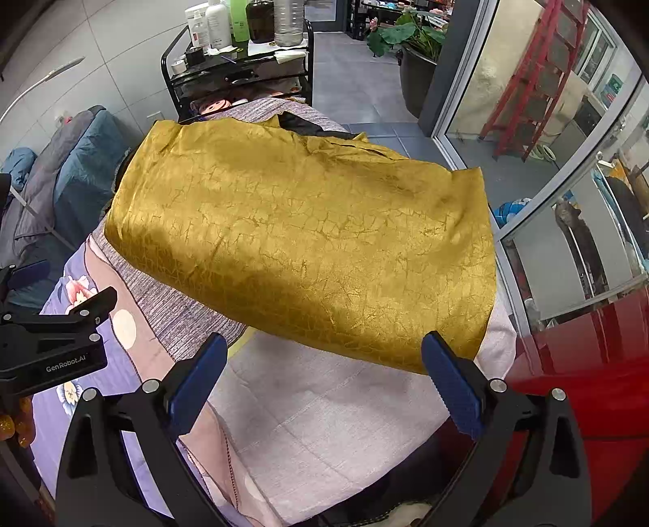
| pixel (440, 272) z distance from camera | 8.5 inches |
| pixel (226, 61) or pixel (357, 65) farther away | pixel (357, 65) |
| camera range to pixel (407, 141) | 59.2 inches |
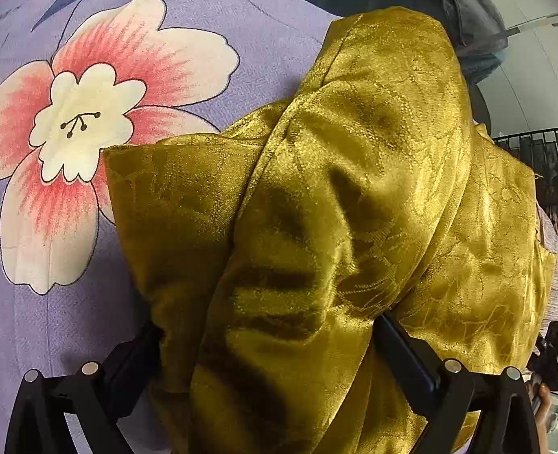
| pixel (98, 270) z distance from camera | 3.7 inches |
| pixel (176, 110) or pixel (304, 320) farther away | pixel (176, 110) |
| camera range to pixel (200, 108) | 4.8 inches |
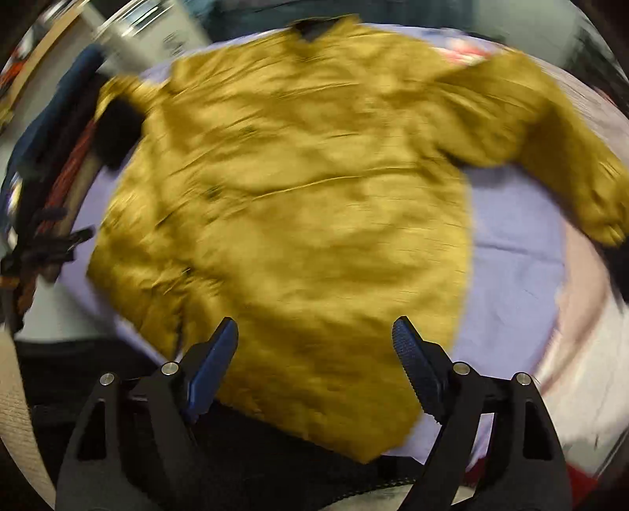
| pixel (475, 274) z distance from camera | 8.1 inches |
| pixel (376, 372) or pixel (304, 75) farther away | pixel (304, 75) |
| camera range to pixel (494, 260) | 8.0 inches |
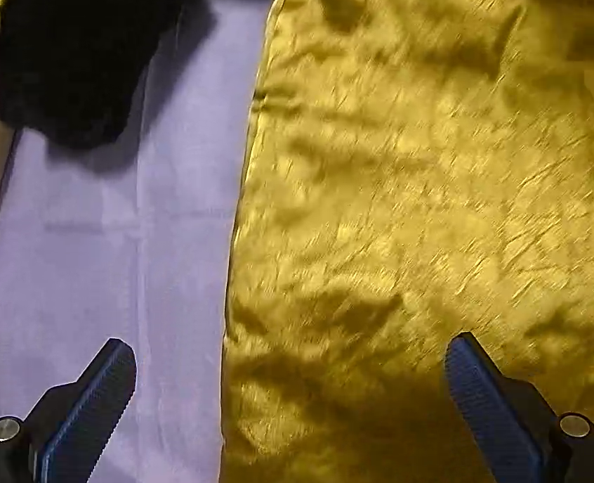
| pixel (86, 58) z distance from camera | 8.5 inches |
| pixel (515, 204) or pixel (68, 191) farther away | pixel (68, 191) |
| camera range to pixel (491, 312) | 5.9 inches |
